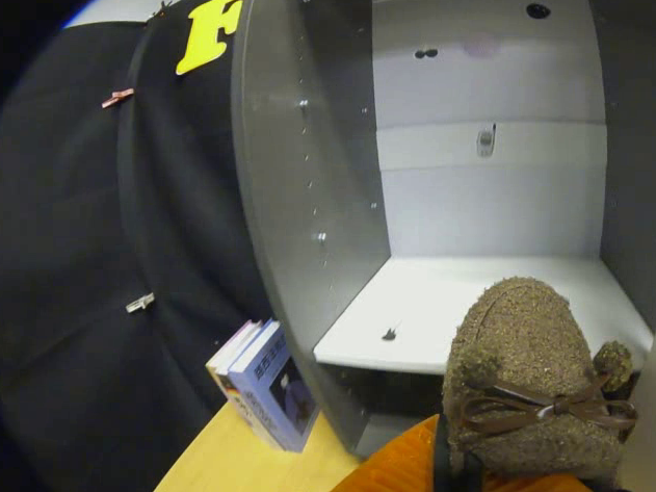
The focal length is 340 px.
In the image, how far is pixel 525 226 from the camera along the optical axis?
1.428 ft

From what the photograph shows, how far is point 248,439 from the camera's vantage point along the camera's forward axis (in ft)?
1.951

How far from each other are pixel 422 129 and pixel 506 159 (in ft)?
0.434

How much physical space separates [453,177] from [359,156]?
5.64 inches

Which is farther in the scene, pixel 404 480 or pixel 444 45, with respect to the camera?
pixel 444 45

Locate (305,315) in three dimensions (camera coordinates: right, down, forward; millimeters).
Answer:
(-25, 76, 328)

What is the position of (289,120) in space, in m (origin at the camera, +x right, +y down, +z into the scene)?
(-0.046, -0.134, 0.306)

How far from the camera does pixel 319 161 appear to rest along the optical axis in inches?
14.08

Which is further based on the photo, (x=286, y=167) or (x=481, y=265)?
(x=481, y=265)

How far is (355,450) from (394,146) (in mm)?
496

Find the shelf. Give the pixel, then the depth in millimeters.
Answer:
(411, 302), 385 millimeters

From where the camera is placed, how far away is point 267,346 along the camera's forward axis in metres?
0.524

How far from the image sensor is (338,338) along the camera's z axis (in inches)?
13.42

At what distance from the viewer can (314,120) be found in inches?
13.51

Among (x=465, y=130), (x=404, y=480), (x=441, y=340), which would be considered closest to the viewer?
(x=404, y=480)

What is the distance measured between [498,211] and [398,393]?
1.155 feet

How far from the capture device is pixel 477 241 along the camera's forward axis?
0.478 m

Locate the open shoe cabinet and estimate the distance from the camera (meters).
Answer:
(483, 200), 0.452 meters

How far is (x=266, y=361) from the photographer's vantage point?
0.513 meters
